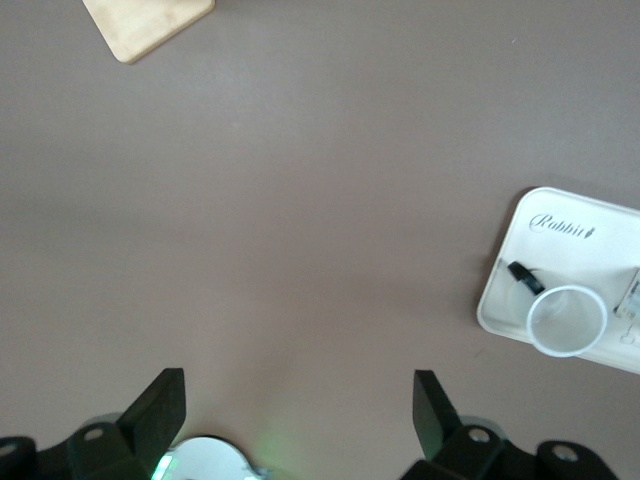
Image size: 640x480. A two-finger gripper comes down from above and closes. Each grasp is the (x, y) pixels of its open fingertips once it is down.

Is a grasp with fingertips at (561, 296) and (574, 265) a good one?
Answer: Yes

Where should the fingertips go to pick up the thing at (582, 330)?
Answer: [[505, 333], [540, 309]]

